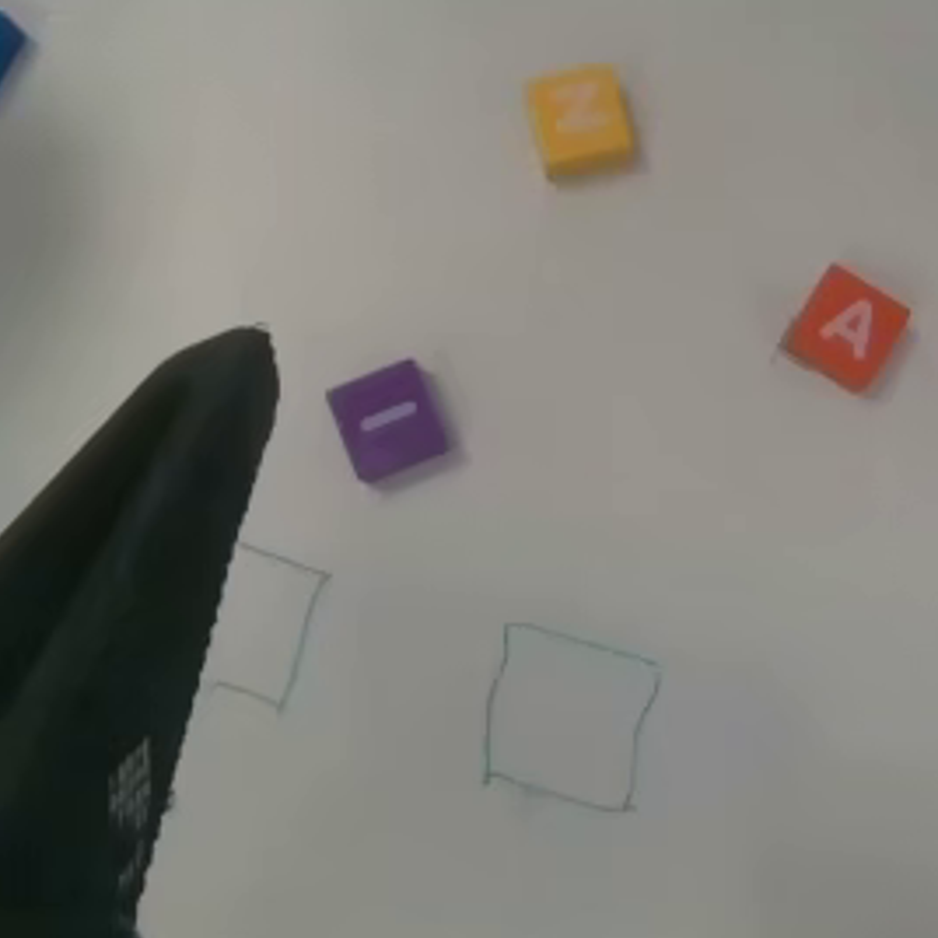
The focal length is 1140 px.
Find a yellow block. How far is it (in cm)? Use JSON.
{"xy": [586, 134], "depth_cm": 36.6}
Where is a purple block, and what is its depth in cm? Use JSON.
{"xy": [383, 407], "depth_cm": 35.1}
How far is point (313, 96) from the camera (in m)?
0.381
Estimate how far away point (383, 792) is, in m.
0.349
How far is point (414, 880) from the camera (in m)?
0.345
